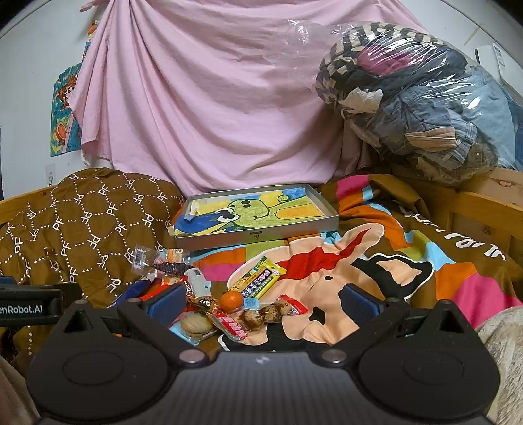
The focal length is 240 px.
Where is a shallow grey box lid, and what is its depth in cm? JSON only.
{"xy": [261, 234], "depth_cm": 49.1}
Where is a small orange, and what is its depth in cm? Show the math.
Location: (231, 300)
Endpoints: (219, 307), (242, 295)
Size in the image = sqrt((242 - 219)^2 + (307 - 295)^2) = 26 px
Actual size ≈ 3.9 cm
Distance from the camera = focal length * actual size / size in the image = 240 * 3.9 / 26 = 36.0 cm
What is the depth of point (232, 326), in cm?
31.3
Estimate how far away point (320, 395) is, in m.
0.042
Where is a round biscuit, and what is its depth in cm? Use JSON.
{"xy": [196, 325], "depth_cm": 32.1}
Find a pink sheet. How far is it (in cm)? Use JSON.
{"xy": [212, 114], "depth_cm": 67.1}
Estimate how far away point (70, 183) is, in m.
0.476
